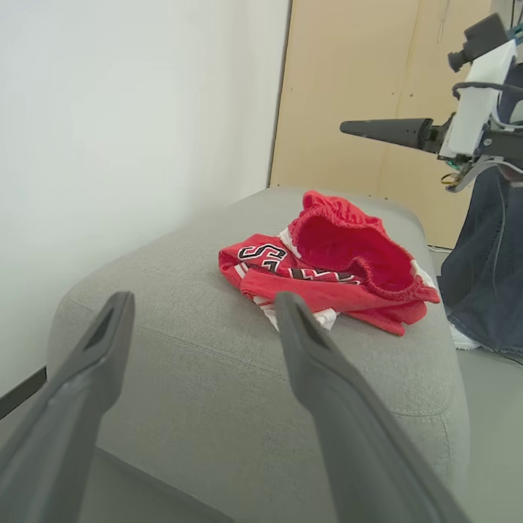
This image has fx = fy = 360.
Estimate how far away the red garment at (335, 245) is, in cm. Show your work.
Real span ≈ 14.0 cm
Opposite edges: (322, 310), (345, 199)
Apparent span = √((345 - 322)² + (310 - 199)²) = 113 px
Distance from the camera = focal length · real span / apparent span = 360 · 14.0 / 113 = 44.6 cm
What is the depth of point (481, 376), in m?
0.88
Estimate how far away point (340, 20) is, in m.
1.61
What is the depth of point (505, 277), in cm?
87.4
